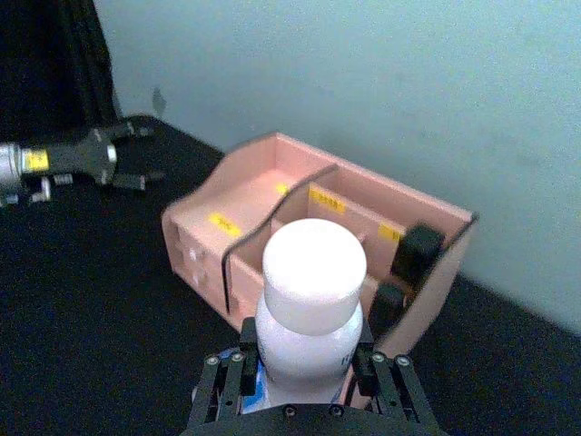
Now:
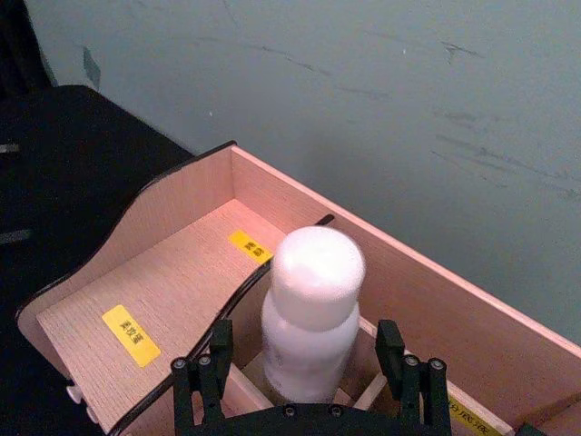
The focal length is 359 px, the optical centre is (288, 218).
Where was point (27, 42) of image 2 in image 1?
[106, 84]
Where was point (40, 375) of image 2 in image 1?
[156, 269]
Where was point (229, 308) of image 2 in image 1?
[283, 201]
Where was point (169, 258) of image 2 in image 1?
[240, 195]
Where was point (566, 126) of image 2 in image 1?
[458, 114]
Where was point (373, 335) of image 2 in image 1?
[357, 210]
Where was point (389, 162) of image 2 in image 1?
[372, 146]
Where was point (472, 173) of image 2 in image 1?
[418, 147]
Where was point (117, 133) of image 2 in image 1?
[179, 145]
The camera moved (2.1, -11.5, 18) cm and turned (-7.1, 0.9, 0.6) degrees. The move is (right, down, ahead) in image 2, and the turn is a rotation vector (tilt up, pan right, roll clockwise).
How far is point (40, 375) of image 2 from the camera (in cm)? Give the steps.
In image 1: (156, 269)
Lens distortion: small
Without the rotation = (156, 269) rotated by (7.1, -0.9, -0.6) degrees = (151, 226)
Shift in y = 226 - 375 = -149 px
Pixels from centre = 226 - 218 = 8 px
Depth = (focal length * move down - pixels from centre * move ahead) / shift = (359 * (-11.5) - 8 * 18) / (-149) = (-4128.5 - 144) / (-149) = -4272.5 / (-149) = 28.7 cm
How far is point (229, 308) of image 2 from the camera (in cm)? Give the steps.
In image 1: (283, 201)
Lens distortion: small
Without the rotation = (283, 201) rotated by (7.1, -0.9, -0.6) degrees = (277, 156)
Shift in y = 156 - 308 = -152 px
Pixels from centre = 156 - 218 = -62 px
Depth = (focal length * move down - pixels from centre * move ahead) / shift = (359 * (-11.5) - (-62) * 18) / (-152) = (-4128.5 - (-1116)) / (-152) = -3012.5 / (-152) = 19.8 cm
